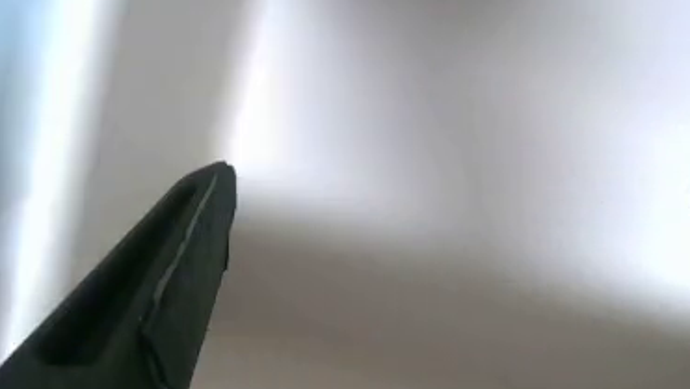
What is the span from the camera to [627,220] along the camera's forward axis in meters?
0.333

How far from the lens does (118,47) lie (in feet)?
0.828

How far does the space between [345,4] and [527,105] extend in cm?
12.0

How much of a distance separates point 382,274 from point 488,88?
12.6cm

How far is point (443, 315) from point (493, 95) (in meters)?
0.133

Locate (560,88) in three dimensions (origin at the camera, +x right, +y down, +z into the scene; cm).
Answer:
(12.4, -6.1, 33.7)

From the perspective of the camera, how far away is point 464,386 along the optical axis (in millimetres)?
363

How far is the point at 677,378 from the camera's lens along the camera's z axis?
33.1 cm

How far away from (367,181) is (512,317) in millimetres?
117

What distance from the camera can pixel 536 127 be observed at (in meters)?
0.341

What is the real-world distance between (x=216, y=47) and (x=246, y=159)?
0.229 ft

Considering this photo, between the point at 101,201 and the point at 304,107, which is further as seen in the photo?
the point at 304,107

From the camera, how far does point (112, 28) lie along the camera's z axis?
24.7 cm

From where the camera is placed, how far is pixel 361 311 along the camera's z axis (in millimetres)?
369

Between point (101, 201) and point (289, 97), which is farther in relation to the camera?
point (289, 97)

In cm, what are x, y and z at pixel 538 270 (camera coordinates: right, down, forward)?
(11.3, 4.5, 34.4)

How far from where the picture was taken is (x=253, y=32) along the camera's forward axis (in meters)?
0.361

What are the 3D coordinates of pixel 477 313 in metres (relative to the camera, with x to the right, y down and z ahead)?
(0.079, 0.071, 0.355)

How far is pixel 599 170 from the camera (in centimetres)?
33.5

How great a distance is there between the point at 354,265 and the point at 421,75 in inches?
4.68
